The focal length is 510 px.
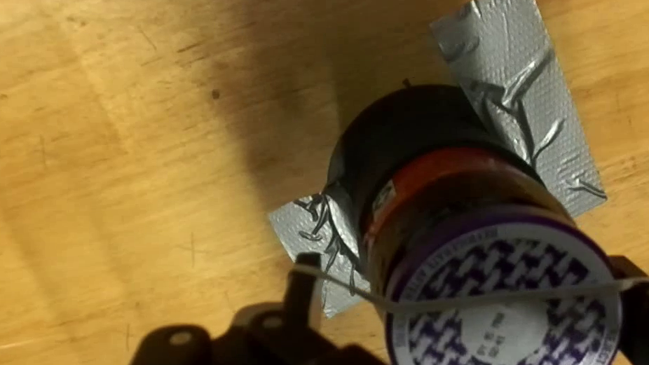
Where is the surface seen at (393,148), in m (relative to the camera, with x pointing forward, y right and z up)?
(0.210, 0.028, 0.014)

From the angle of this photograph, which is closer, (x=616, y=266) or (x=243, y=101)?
(x=616, y=266)

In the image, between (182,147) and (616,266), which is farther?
(182,147)

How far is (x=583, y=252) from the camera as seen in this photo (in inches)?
5.44

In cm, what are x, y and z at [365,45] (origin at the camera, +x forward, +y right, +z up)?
(24.6, 2.0, 6.5)

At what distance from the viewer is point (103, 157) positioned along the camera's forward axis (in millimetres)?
267

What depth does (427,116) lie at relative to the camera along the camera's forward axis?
0.740ft

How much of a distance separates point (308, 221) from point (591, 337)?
0.159 meters

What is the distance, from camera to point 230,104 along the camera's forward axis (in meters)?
0.257

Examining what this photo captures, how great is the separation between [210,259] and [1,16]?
0.149 m

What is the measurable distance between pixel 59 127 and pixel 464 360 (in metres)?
0.221

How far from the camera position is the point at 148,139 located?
0.865 feet

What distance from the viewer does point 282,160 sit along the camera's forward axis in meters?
0.264

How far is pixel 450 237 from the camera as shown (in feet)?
0.462

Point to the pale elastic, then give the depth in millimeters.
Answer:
(443, 304), 144 millimeters

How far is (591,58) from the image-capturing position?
0.244 m

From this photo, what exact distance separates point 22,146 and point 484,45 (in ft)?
0.761
